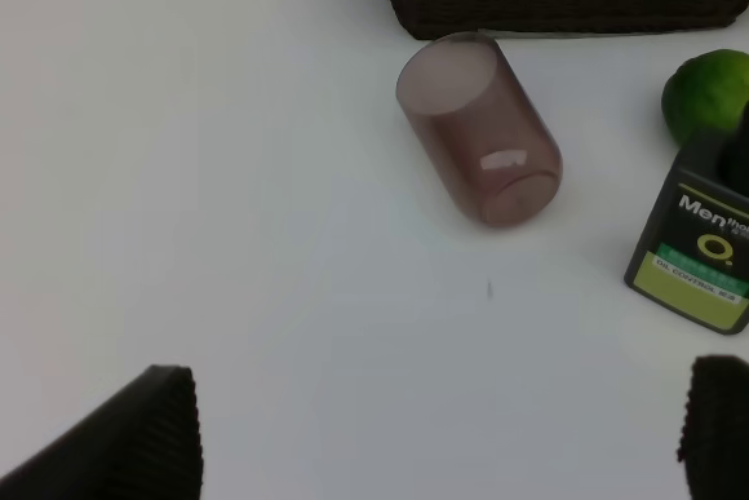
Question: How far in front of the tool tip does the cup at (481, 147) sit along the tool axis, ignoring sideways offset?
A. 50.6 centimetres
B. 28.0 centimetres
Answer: B

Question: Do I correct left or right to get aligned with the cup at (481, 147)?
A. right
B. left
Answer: A

